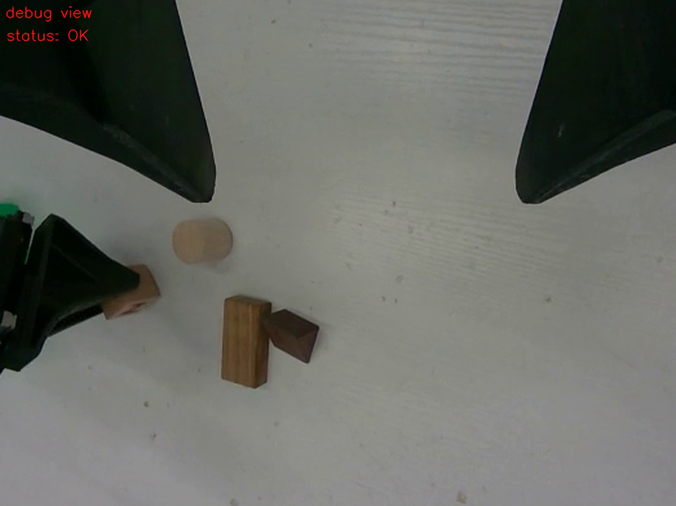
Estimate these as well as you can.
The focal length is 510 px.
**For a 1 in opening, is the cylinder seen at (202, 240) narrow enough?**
Nope

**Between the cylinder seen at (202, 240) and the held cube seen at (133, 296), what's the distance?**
3.4 in

